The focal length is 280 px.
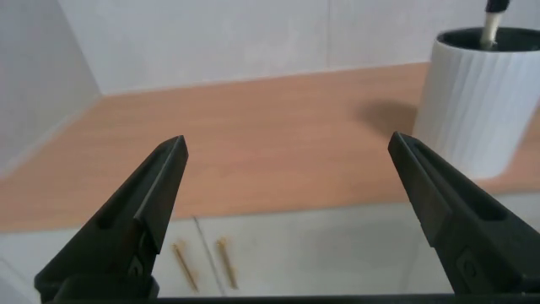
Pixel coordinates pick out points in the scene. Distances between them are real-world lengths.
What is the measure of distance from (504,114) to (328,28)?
59.6cm

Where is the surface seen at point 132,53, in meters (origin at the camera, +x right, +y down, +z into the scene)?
(-0.427, -0.321, 0.859)

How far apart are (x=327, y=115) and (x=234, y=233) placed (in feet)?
1.16

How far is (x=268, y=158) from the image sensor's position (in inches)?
21.18

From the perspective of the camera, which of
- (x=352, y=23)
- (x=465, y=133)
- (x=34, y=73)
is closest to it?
(x=465, y=133)

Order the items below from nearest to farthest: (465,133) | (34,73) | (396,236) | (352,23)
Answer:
(465,133)
(396,236)
(34,73)
(352,23)

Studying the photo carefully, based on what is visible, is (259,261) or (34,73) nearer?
(259,261)

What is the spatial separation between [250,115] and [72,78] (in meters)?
0.56

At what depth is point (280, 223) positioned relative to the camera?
1.530ft

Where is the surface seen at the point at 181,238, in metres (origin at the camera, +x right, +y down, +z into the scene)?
(-0.150, 0.145, 0.480)

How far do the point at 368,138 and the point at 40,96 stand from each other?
2.657ft

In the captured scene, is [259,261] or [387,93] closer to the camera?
[259,261]

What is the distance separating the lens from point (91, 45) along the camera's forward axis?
0.84 meters

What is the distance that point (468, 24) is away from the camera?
2.777 feet

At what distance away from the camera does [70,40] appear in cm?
80.8

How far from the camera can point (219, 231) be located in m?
0.47

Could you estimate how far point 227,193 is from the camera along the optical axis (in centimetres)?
46.7

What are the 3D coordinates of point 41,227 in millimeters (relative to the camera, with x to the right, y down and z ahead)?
(-372, 119, 449)

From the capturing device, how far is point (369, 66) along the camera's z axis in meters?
0.92

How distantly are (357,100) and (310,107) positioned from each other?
0.13 m

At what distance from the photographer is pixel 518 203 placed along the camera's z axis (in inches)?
18.90

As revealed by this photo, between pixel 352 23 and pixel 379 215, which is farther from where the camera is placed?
pixel 352 23

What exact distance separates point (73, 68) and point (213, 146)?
1.852 feet
